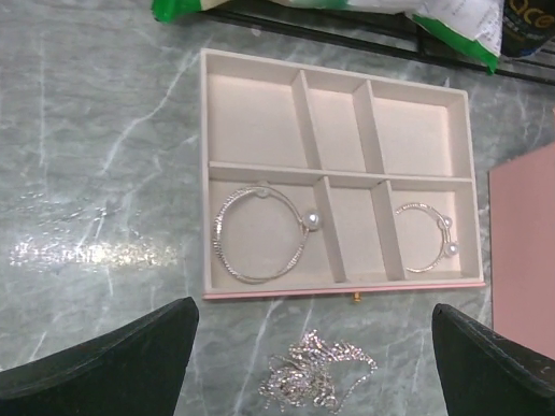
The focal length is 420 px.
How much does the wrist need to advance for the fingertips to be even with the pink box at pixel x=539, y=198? about 17.3 cm
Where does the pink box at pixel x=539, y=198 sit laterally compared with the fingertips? 17.3 cm right
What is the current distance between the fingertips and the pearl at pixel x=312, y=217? about 16.8 cm
